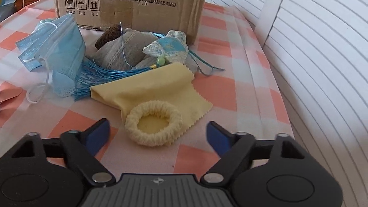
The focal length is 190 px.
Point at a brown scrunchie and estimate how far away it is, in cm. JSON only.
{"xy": [108, 35], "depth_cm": 23.3}
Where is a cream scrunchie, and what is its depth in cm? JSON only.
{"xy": [153, 124], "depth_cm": 15.9}
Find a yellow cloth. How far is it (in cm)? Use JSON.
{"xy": [154, 87], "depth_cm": 17.5}
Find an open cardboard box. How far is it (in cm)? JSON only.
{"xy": [139, 3], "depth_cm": 25.8}
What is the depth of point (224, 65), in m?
0.26
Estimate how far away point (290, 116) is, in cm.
31.9
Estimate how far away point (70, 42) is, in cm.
20.7
